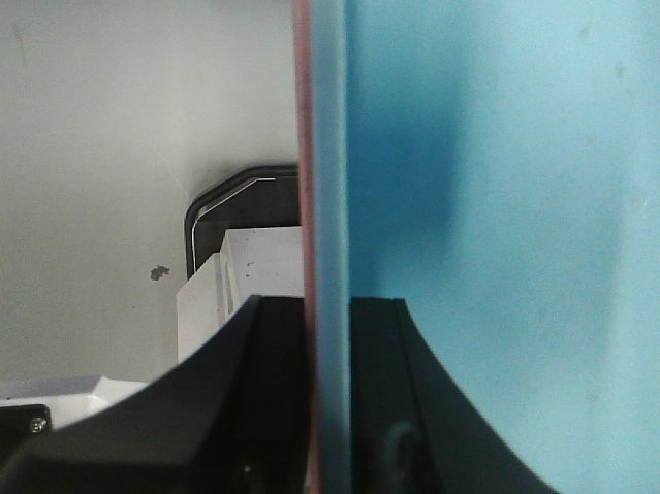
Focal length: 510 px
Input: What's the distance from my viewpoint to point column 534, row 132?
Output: 16.2 centimeters
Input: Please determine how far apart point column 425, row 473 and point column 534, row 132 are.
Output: 12.5 centimeters
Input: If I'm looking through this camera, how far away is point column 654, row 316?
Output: 19.2 centimeters
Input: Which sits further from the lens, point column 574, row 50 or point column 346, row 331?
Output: point column 574, row 50
